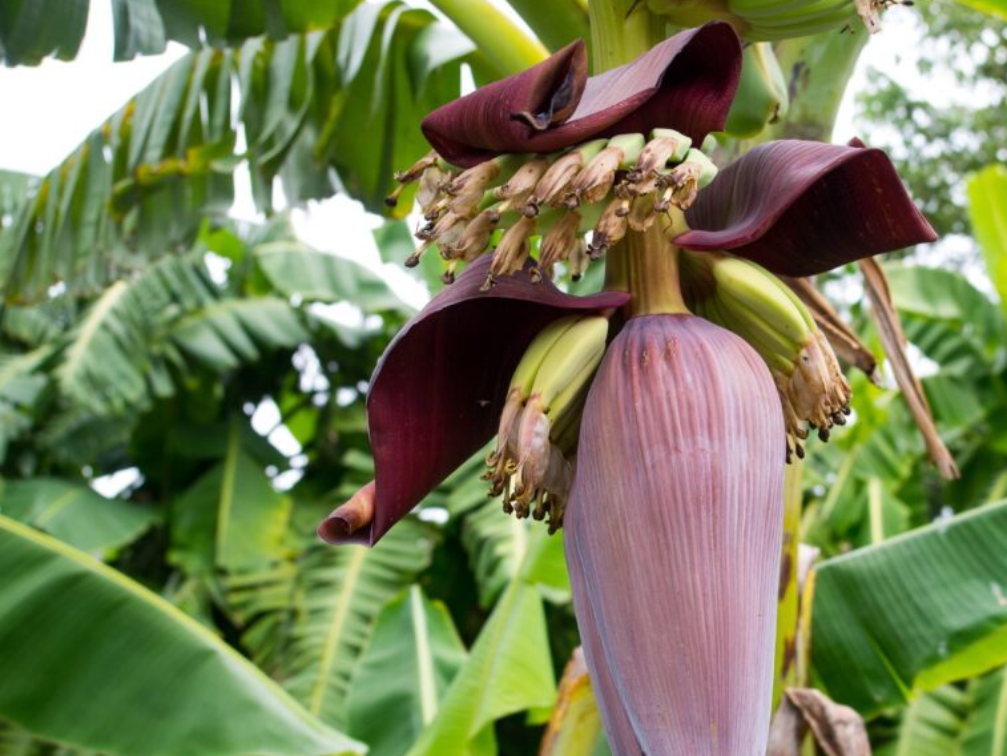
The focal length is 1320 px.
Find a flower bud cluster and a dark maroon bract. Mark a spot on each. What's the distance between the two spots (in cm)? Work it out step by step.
Flower bud cluster: pixel (551, 202), depth ≈ 50.7 cm
Dark maroon bract: pixel (595, 101), depth ≈ 51.0 cm
Offset in the image plane ≈ 4.3 cm
Depth offset = 51.0 - 50.7 = 0.3 cm
Distance = √(offset in the image plane² + depth offset²) = √(4.3² + 0.3²) = 4.3 cm
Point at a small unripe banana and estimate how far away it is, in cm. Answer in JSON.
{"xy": [546, 419], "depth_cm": 51.8}
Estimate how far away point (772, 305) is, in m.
0.546
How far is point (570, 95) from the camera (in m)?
0.502
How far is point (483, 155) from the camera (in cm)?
53.2
